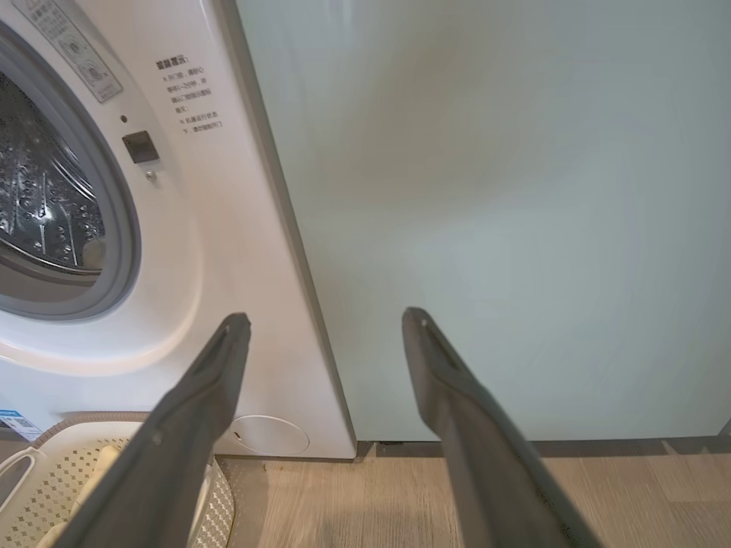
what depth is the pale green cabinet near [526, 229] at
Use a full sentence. Relative to the camera, the pale green cabinet near [526, 229] sits at a depth of 29.3 centimeters.
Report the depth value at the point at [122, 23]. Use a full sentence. The point at [122, 23] has a depth from the camera of 20.7 centimeters.
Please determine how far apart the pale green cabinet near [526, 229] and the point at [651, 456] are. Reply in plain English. Straight-line distance, the pale green cabinet near [526, 229] to the point at [651, 456]: 45.6 centimeters.
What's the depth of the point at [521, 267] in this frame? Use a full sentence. In this image, the depth of the point at [521, 267] is roughly 31.5 centimeters.
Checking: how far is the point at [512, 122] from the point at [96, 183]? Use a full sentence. A straight line from the point at [512, 122] to the point at [96, 183] would be 32.4 centimeters long.
